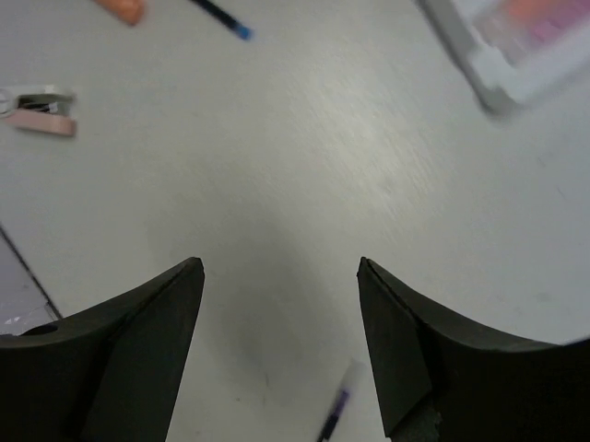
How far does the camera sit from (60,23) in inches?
12.89

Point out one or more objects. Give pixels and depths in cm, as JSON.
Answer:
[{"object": "dark pen", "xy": [334, 416], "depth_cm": 35.2}]

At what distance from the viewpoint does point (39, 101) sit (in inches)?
12.65

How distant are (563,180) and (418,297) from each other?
0.299 m

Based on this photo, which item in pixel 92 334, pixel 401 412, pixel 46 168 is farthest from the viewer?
pixel 46 168

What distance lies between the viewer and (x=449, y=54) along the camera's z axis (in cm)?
30.9

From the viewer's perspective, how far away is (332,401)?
0.351 m

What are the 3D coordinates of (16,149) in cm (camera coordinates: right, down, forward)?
(-26.9, -7.4, 34.3)

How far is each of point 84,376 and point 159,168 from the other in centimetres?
29.5

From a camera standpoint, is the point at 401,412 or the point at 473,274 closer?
the point at 401,412

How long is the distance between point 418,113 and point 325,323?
20.9 centimetres

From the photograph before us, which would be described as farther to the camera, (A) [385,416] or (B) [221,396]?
(B) [221,396]

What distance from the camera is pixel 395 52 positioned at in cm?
31.2

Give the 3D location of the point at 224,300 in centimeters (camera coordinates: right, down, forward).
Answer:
(-6.8, 7.1, 34.7)

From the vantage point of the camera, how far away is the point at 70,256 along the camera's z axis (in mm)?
352

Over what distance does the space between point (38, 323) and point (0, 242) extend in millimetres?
89

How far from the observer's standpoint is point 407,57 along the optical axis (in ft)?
1.022

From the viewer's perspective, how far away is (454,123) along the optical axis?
12.40 inches
